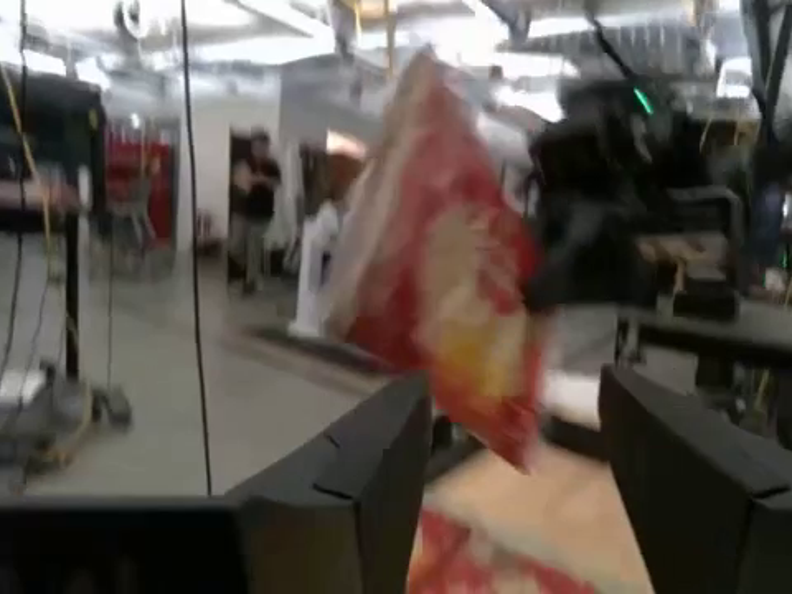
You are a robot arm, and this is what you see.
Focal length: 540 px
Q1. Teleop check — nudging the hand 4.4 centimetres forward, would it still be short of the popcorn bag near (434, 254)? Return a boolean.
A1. True

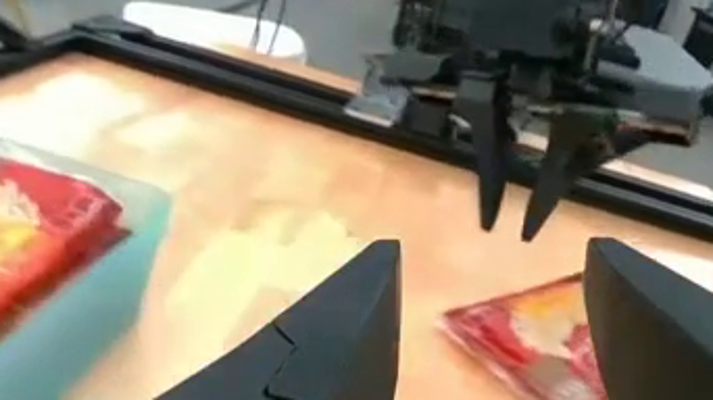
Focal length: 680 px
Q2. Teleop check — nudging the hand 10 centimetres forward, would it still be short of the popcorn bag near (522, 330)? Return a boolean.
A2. True

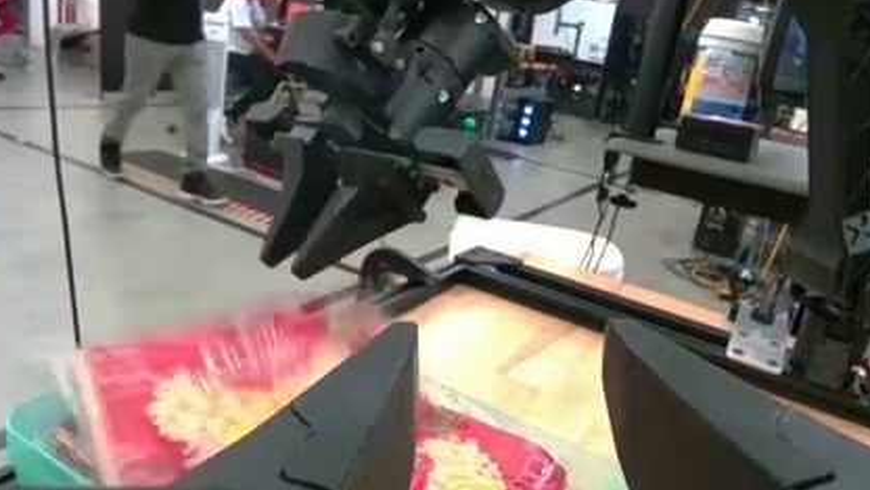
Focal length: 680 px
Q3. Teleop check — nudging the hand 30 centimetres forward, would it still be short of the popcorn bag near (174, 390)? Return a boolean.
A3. False

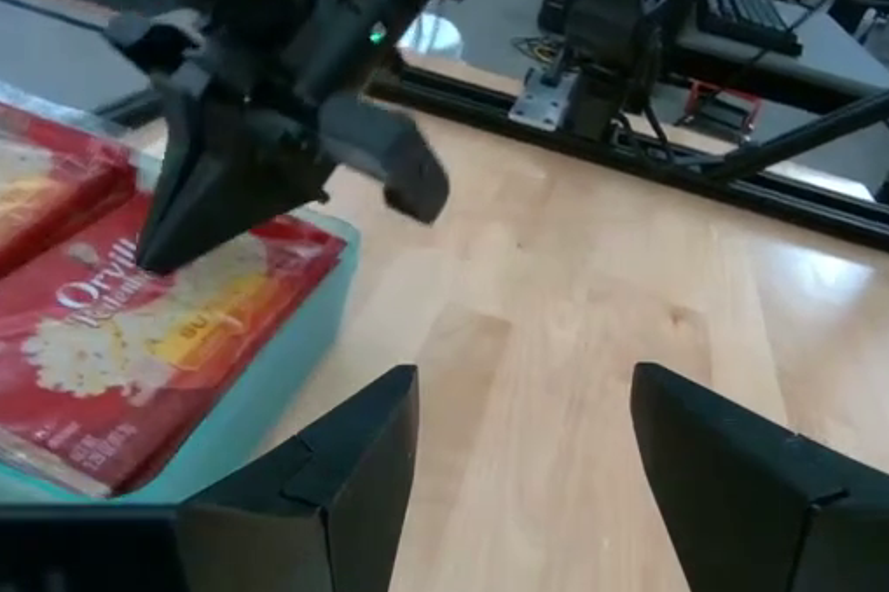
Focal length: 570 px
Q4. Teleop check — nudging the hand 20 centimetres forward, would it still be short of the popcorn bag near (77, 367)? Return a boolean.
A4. False

